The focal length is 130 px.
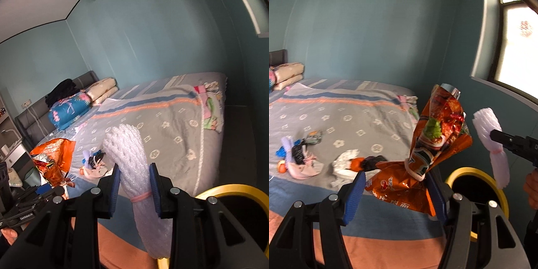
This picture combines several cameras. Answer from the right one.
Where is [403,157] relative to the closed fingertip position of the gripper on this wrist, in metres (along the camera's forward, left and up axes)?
(0.351, -0.008, -0.047)

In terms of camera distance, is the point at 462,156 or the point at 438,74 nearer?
the point at 462,156

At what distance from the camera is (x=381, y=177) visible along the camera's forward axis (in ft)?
0.34

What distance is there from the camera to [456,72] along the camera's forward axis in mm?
1107

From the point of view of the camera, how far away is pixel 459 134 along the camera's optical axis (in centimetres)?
9.4

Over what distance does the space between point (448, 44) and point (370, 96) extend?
1.35 m

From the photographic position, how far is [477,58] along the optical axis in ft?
2.40

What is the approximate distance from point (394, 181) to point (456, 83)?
4.048 ft

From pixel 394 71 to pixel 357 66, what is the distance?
0.52 meters

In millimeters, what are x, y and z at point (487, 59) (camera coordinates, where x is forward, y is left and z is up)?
(726, -686, 609)

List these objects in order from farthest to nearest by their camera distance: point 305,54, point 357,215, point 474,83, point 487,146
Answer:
point 305,54, point 474,83, point 357,215, point 487,146

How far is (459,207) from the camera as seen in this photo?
0.207 feet

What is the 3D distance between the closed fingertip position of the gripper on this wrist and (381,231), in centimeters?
21.7

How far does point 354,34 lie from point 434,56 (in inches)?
44.42

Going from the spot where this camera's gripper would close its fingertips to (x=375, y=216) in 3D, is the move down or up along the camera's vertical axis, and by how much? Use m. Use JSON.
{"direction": "down", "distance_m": 0.163}

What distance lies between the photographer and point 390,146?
0.52m

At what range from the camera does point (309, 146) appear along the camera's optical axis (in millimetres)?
407

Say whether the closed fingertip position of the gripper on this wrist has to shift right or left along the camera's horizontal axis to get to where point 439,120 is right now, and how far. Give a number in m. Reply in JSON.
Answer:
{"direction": "right", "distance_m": 0.033}

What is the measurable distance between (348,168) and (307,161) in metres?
0.15

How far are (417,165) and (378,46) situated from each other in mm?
1759

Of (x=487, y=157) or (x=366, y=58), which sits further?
(x=366, y=58)

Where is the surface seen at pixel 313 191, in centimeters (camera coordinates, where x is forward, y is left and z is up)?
(26.5, 25.2, -16.0)

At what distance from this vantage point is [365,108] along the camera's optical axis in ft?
2.42

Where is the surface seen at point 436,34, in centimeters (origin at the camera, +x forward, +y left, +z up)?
(125.9, -45.7, 132.5)

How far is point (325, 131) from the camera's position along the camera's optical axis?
509 millimetres

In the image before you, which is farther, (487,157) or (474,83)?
(474,83)

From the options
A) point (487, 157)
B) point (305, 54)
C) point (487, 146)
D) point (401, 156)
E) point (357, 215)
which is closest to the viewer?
point (487, 146)
